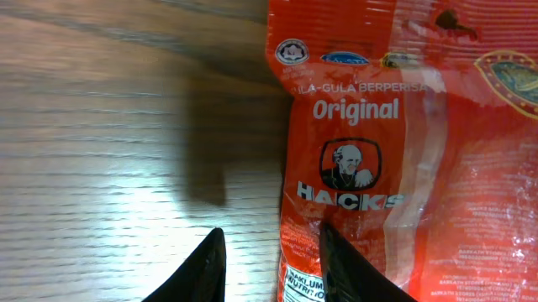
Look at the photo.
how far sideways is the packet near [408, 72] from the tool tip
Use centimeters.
5.2 cm to the right
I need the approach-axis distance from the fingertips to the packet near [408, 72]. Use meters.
About 0.031 m
